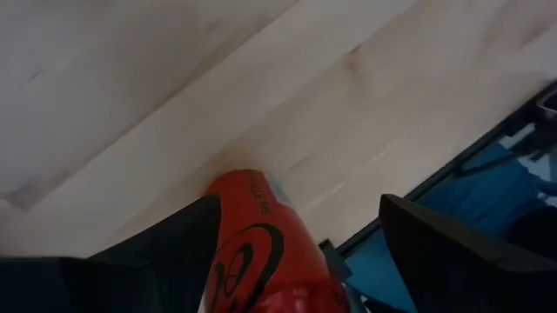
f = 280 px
Operator: The red aluminium can, left of the hand or right of it? Use a full sentence.
Robot: Horizontally, the red aluminium can is offset from the gripper to the left.
Operator: What depth would a depth sensor at the camera report for the red aluminium can? Use a full sentence.
Robot: The red aluminium can appears at a camera distance of 11.7 cm.
